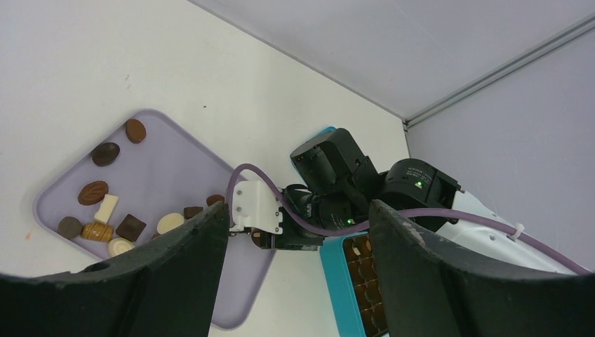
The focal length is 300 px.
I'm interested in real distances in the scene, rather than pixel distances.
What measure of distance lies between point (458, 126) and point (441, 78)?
0.157m

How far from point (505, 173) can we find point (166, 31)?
863 mm

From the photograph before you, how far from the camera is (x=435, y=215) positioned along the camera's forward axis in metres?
0.279

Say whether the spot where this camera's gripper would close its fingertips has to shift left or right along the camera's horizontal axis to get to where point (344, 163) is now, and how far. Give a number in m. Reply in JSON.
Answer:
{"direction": "right", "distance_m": 0.046}

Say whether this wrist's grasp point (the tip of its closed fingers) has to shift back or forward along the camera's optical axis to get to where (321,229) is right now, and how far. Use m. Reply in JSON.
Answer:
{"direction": "forward", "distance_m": 0.213}

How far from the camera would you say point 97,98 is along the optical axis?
0.431m

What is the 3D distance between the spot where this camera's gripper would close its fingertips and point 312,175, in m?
0.181

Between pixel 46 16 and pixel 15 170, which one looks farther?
pixel 46 16

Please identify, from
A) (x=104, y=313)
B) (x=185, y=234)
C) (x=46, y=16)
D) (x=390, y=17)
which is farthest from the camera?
(x=390, y=17)

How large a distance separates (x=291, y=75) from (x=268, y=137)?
0.208 meters

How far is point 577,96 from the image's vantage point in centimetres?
71.1

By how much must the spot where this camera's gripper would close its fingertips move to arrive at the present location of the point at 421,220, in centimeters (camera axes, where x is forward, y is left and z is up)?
(14.0, -11.6, -3.0)

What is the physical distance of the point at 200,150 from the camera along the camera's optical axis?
0.500m

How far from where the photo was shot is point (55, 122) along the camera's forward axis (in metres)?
0.387

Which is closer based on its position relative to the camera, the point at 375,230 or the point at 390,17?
the point at 375,230

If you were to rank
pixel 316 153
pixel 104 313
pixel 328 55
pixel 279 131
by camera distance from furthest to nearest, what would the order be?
pixel 328 55
pixel 279 131
pixel 316 153
pixel 104 313

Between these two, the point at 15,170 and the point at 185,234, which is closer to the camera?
the point at 185,234

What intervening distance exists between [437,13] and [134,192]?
2.381 ft

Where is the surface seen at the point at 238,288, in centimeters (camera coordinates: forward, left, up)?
(45.4, 9.6, -17.8)

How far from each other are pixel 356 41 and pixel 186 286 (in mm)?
776

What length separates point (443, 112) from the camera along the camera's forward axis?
3.219 ft

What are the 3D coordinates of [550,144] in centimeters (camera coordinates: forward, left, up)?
(73.1, -60.5, 6.2)

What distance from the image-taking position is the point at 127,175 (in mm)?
414

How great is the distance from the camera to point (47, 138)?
14.77 inches

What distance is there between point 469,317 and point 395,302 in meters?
0.048

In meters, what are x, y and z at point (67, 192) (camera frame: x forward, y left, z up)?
(0.365, 0.286, -0.028)

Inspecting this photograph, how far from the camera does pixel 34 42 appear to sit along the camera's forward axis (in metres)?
0.407
